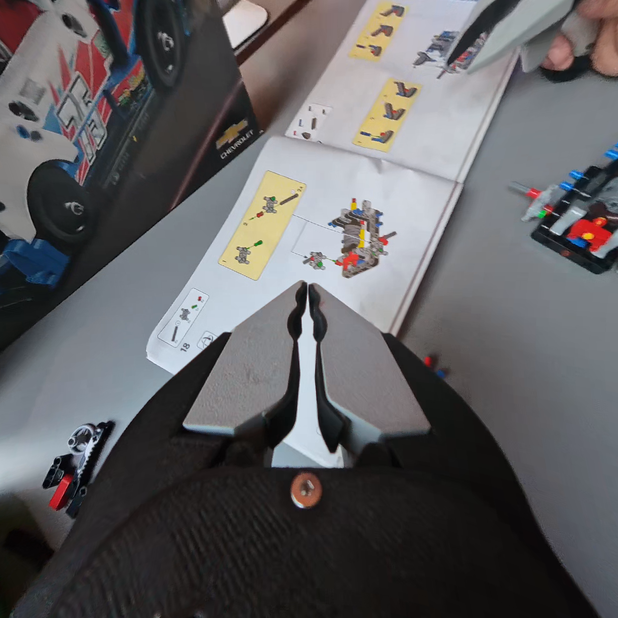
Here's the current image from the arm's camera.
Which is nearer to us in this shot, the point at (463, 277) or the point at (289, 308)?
point at (289, 308)
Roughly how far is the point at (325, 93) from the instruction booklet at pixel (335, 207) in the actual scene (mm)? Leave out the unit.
159
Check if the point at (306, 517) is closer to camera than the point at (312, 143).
Yes.
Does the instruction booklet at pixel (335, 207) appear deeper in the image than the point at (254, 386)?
Yes.
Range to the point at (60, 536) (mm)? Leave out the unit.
199
